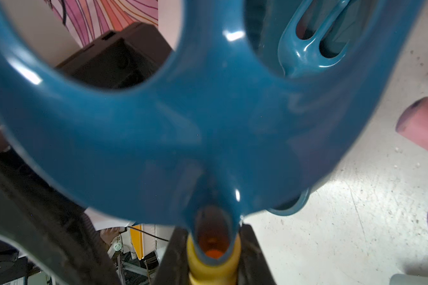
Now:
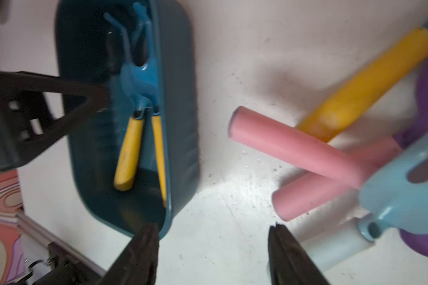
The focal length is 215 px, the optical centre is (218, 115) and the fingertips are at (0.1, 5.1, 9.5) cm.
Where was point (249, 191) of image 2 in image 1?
[390, 195]
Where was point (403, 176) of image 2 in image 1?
out of view
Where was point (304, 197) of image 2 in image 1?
out of view
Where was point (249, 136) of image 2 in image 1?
out of view
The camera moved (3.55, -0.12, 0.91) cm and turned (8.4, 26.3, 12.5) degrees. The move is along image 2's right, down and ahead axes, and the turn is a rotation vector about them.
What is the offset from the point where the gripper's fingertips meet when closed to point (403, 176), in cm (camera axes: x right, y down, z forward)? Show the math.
In image 1: out of view, so can't triangulate
Depth ≈ 11.8 cm
Right of the camera ≈ 10.2 cm
Down from the camera ≈ 3.1 cm
Offset = (right, down, depth) - fingertips = (10.2, 3.1, 11.8) - (0.1, 5.1, 9.5) = (10.1, -2.0, 2.3) cm
Would closing now pinch that exact spot? no
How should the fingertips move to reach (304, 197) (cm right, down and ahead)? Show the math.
In image 1: out of view, so can't triangulate
Depth ≈ 17.2 cm
Right of the camera ≈ 7.0 cm
Down from the camera ≈ 6.1 cm
Offset = (right, down, depth) - fingertips = (7.0, 6.1, 17.2) - (0.1, 5.1, 9.5) = (6.9, 1.0, 7.7) cm
Would closing now pinch that exact spot? no
